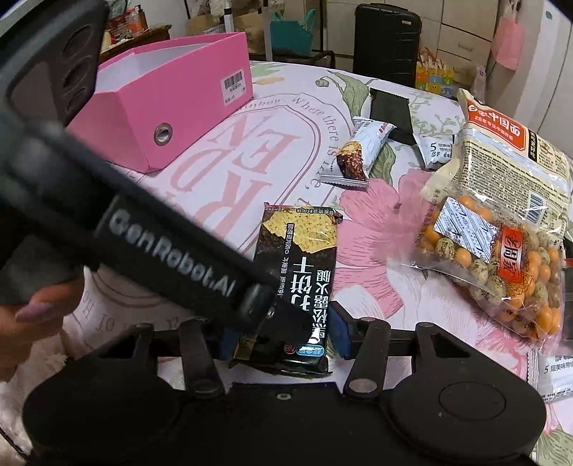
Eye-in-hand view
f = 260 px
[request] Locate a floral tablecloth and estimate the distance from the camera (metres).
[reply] 369,215, 0.207 m
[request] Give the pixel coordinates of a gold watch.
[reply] I can't answer that: there isn't a gold watch in the photo.
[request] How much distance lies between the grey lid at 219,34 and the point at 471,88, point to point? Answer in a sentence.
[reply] I don't see the grey lid anywhere in the frame.
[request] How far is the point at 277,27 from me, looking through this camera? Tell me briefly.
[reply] Depth: 1.073 m.
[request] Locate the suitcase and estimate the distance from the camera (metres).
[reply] 387,39, 1.033 m
